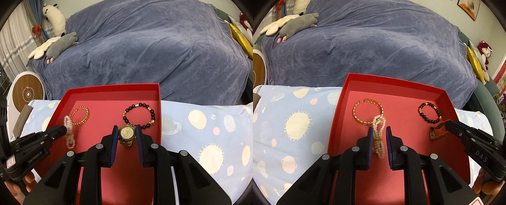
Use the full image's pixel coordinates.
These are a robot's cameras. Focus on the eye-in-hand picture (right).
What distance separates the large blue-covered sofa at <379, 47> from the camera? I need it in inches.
Approx. 19.6 inches.
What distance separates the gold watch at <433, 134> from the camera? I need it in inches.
Approx. 7.3 inches.
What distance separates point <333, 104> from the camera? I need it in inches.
Approx. 7.2 inches.
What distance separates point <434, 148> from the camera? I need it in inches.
Approx. 6.7 inches.
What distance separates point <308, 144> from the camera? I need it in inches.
Approx. 5.0 inches.
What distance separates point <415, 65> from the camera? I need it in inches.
Approx. 22.3 inches.
